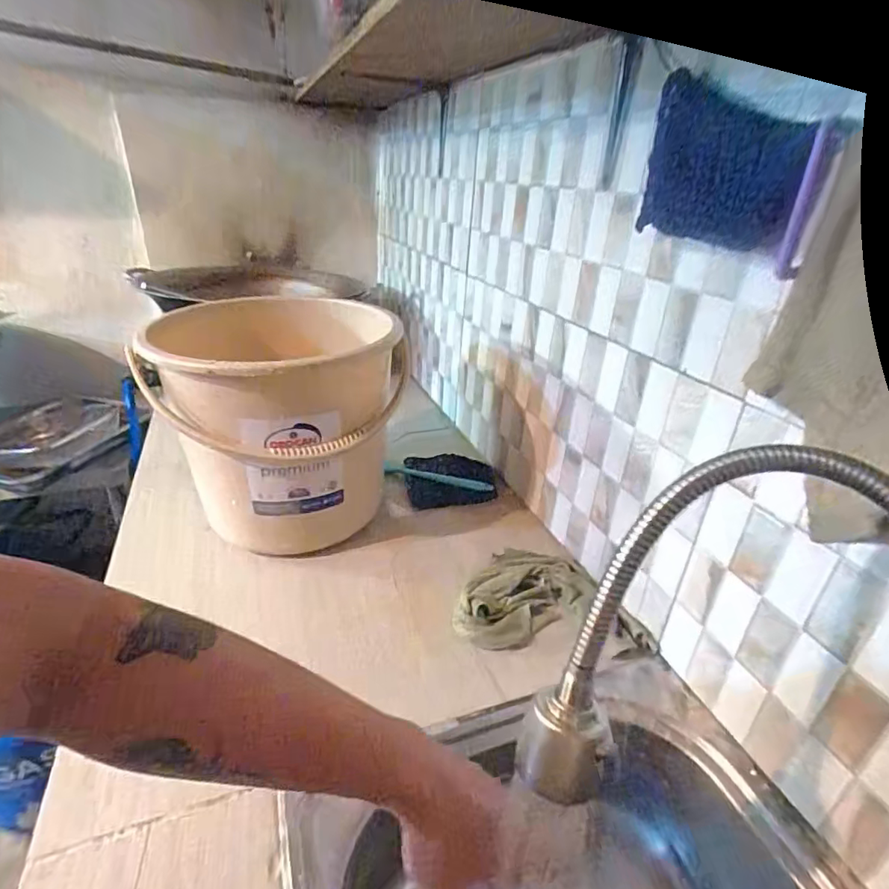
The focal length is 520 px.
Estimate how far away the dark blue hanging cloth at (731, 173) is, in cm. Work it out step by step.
Opposite edges: (651, 146), (818, 204)
Real size ≈ 13.3 cm
Apparent size = √((818 - 651)² + (204 - 146)²) = 177 px
Distance = focal length × real size / apparent size = 520 × 13.3 / 177 = 39.1 cm
